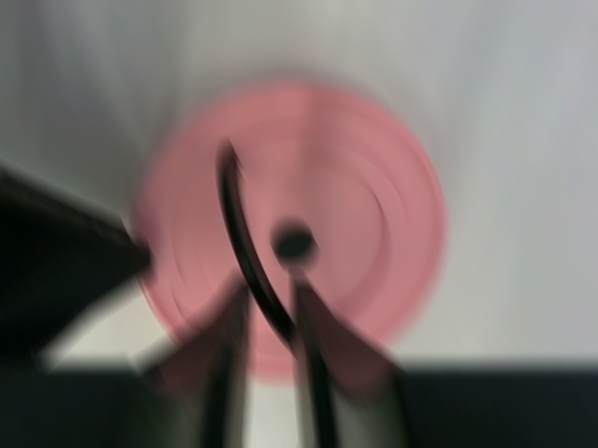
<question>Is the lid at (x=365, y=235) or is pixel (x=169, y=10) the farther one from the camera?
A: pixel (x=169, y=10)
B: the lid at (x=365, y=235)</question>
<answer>B</answer>
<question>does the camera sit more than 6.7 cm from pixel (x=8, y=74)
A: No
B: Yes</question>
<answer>B</answer>
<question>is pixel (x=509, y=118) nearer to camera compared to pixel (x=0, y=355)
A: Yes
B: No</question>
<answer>B</answer>
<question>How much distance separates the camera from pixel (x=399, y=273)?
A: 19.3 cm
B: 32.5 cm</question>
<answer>A</answer>
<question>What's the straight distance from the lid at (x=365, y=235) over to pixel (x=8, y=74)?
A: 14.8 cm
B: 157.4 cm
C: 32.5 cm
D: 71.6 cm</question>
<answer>A</answer>
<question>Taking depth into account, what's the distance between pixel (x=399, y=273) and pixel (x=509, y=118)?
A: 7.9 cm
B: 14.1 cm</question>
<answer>A</answer>
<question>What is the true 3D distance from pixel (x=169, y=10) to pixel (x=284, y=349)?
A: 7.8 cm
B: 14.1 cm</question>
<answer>B</answer>
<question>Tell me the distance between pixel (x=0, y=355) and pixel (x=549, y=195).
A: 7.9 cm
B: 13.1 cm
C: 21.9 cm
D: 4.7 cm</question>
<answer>C</answer>
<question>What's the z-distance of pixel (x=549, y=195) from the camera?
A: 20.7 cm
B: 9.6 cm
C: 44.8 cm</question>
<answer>A</answer>
